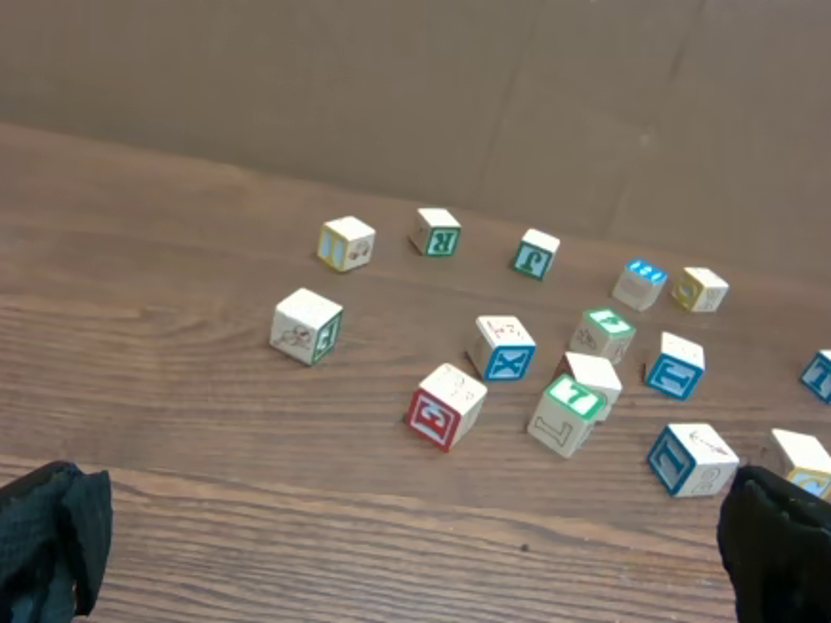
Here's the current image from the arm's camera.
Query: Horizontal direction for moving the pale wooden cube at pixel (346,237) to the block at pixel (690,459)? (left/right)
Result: right
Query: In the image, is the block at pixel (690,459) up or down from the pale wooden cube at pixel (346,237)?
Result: down
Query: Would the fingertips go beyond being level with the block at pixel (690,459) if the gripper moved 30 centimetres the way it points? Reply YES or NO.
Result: YES
